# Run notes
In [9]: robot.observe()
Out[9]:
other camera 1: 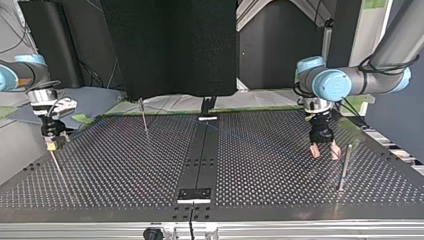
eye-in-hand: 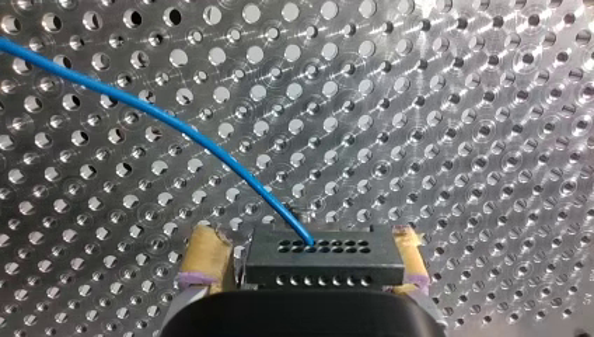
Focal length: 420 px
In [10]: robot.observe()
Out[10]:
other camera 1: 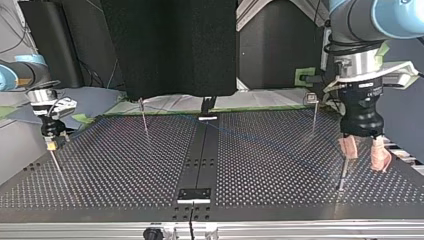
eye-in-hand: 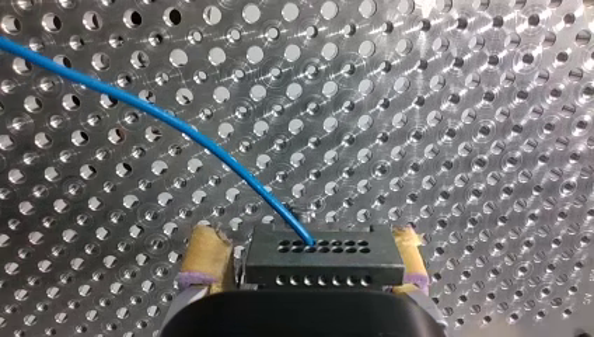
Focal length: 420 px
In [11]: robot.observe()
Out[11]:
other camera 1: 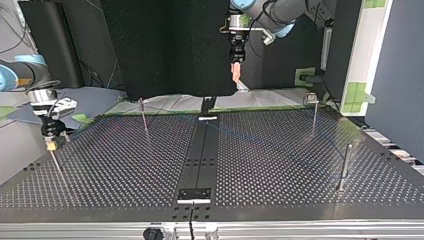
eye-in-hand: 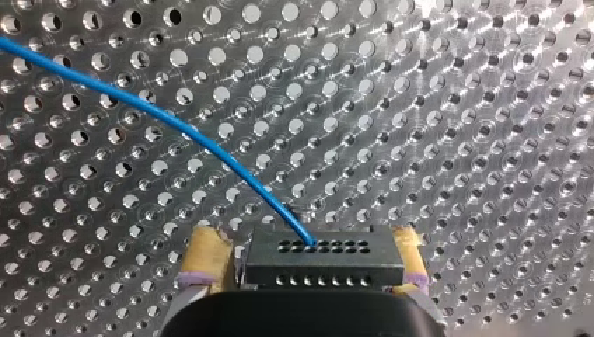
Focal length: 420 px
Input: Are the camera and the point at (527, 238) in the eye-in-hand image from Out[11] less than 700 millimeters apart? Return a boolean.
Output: true
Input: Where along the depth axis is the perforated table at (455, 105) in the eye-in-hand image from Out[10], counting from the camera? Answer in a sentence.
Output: The perforated table at (455, 105) in the eye-in-hand image from Out[10] sits about 241 millimeters away.
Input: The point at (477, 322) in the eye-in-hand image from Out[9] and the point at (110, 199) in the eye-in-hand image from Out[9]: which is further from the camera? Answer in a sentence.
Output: It's the point at (477, 322) in the eye-in-hand image from Out[9].
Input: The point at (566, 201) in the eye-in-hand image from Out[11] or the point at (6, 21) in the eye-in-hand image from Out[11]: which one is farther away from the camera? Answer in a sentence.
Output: It's the point at (566, 201) in the eye-in-hand image from Out[11].
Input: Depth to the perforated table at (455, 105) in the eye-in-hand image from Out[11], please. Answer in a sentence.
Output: It's 241 millimeters away.
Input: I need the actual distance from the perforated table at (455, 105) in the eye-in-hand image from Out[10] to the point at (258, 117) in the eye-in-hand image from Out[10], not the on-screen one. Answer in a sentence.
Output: I get 113 millimeters.
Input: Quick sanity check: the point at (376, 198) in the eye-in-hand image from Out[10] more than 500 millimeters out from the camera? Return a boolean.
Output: false
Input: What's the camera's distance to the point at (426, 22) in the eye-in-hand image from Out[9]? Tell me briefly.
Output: Maybe 223 millimeters.
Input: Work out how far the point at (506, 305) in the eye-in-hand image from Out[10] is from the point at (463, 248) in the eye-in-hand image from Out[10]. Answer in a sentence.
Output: I get 61 millimeters.
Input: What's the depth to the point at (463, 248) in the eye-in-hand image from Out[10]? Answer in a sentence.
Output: That's 277 millimeters.
